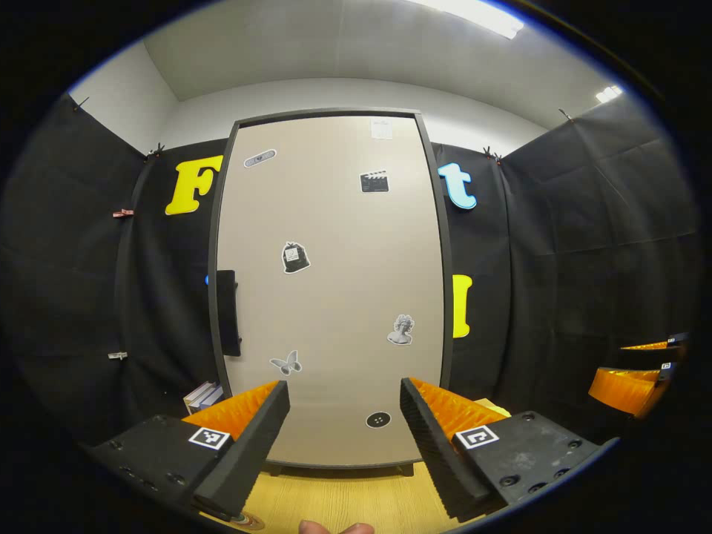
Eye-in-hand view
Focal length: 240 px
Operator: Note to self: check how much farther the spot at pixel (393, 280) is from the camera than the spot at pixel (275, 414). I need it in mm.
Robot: Around 234 millimetres deeper.
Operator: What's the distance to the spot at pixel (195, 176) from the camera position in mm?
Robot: The spot at pixel (195, 176) sits about 796 millimetres away.
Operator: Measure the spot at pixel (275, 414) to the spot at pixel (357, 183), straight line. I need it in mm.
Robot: Best guess: 354 millimetres.
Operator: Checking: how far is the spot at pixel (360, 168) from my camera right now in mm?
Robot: Roughly 357 millimetres.
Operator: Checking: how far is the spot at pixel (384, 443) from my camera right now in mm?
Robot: 315 millimetres from the camera.
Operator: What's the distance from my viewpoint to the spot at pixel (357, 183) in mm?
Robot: About 355 millimetres.
